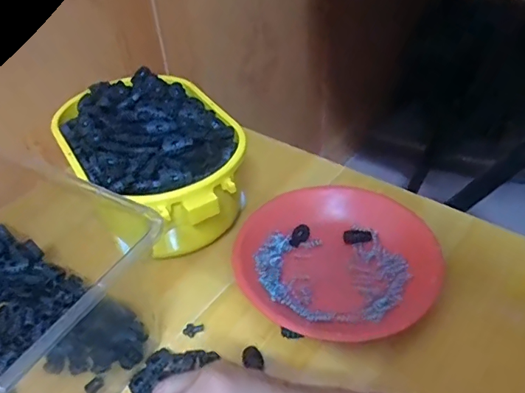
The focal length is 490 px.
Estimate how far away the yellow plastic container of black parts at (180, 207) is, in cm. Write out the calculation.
Endpoints: (80, 92), (220, 236)
Actual size ≈ 21.5 cm
Size in pixels = sqrt((220 - 80)^2 + (236 - 92)^2) = 201 px
Distance = focal length * actual size / size in pixels = 490 * 21.5 / 201 = 52.4 cm
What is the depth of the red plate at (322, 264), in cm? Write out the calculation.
Endpoints: (232, 263), (444, 263)
Actual size ≈ 21.0 cm
Size in pixels = 444 - 232 = 212 px
Distance = focal length * actual size / size in pixels = 490 * 21.0 / 212 = 48.5 cm
